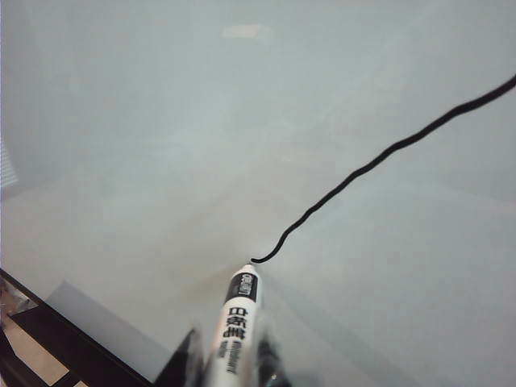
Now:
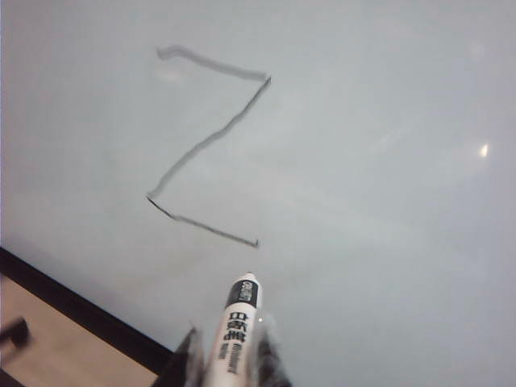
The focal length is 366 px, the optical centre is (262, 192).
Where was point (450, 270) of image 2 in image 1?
out of view
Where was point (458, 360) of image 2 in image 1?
out of view
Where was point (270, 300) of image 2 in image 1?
out of view
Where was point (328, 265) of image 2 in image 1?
out of view
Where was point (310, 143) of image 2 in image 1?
out of view
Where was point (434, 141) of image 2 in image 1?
out of view
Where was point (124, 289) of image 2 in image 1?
out of view
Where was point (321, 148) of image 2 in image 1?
out of view
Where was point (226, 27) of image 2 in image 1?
out of view
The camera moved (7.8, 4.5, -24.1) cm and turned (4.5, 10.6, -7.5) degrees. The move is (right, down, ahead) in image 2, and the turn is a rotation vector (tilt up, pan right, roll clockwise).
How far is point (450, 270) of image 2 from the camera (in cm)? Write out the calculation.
In image 1: out of view, so can't triangulate
Depth ≈ 30.4 cm
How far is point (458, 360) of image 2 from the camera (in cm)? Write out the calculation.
In image 1: out of view, so can't triangulate
Depth ≈ 32.1 cm
